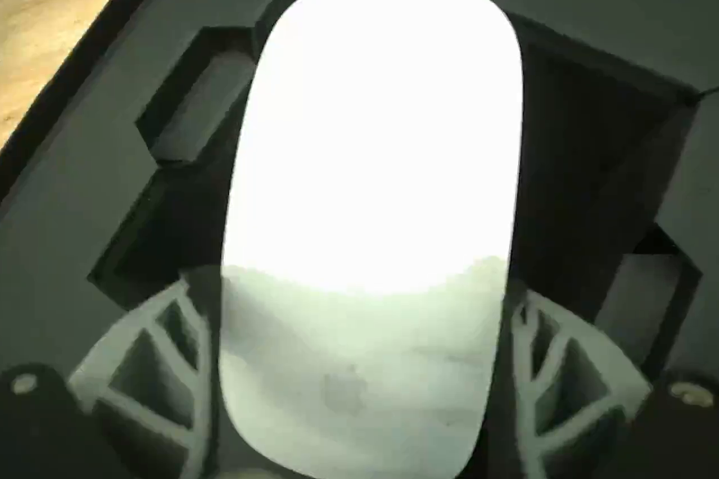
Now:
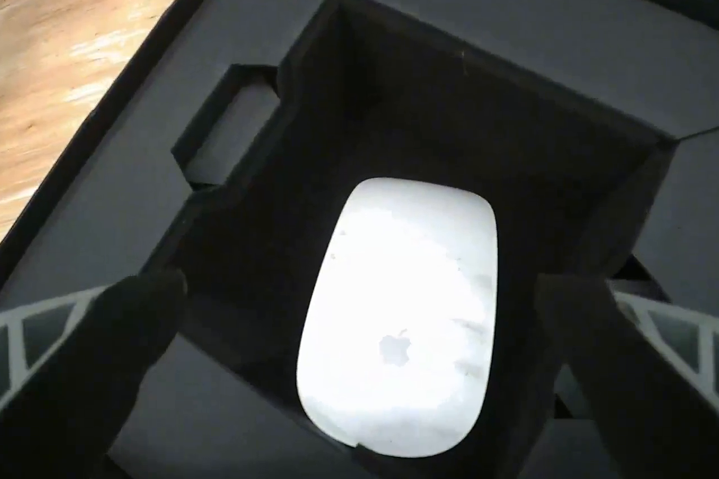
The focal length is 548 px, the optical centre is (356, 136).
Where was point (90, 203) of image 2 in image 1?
[47, 182]
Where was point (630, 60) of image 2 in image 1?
[643, 9]
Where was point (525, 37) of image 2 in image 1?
out of view
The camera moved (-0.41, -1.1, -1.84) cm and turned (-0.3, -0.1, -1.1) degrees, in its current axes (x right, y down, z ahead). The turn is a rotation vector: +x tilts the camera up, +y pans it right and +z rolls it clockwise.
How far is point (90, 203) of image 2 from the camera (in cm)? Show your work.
Same point in image 1: (47, 182)
Lens distortion: too large to triangulate
Depth by eye ≈ 17.7 cm
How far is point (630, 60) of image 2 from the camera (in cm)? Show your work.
Same point in image 1: (643, 9)
Lens distortion: too large to triangulate
Depth by eye ≈ 16.4 cm
